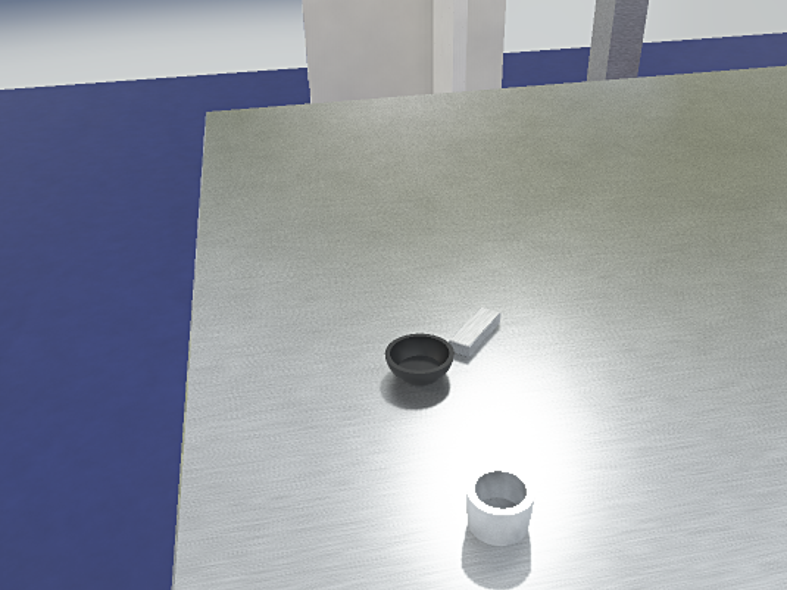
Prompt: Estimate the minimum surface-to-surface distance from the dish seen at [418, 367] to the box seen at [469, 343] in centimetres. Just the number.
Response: 1

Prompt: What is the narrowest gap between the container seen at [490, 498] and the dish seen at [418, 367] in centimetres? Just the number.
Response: 11

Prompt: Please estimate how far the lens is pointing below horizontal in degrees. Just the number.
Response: 31

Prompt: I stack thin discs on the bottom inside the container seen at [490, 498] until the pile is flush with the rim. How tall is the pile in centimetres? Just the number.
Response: 2

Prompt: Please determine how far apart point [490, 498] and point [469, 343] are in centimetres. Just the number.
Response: 15

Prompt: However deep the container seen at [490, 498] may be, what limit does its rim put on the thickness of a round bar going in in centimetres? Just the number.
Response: 3

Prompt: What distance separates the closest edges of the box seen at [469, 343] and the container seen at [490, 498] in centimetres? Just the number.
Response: 15

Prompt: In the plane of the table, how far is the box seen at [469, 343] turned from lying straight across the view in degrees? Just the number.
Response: 58

